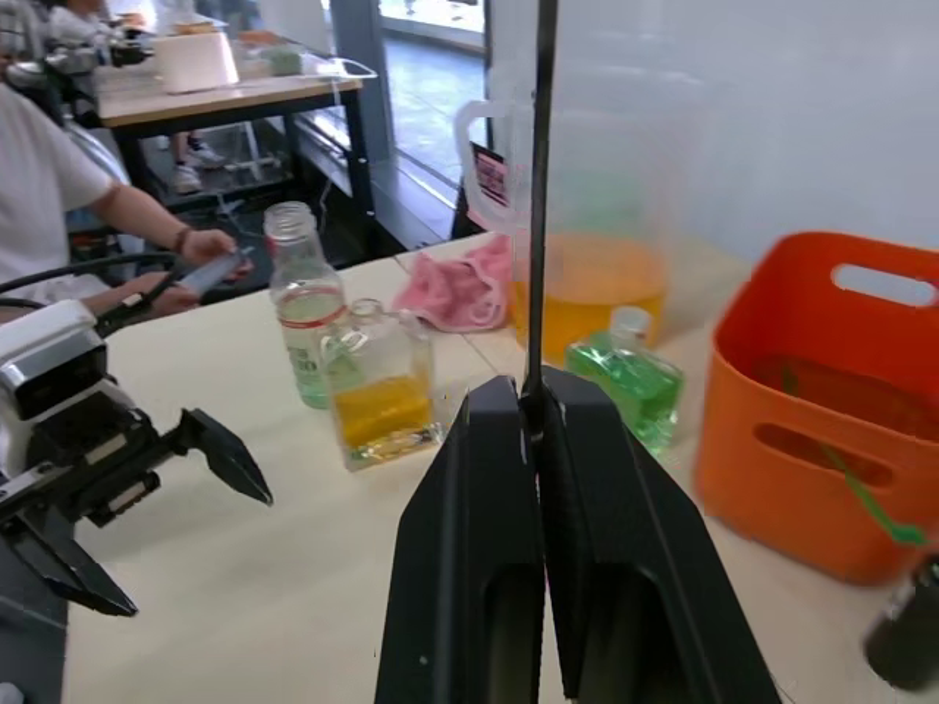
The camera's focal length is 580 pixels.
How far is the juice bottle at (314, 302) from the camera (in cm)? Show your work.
Actual span ≈ 6.1 cm
Edges: (276, 314), (344, 294)
Span in pixels = √((344 - 276)² + (314 - 294)²) = 71 px
Distance from the camera = focal length × actual span / span in pixels = 580 × 6.1 / 71 = 49.8 cm
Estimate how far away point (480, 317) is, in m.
0.656
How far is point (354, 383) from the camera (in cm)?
46.5
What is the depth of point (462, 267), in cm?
70.3
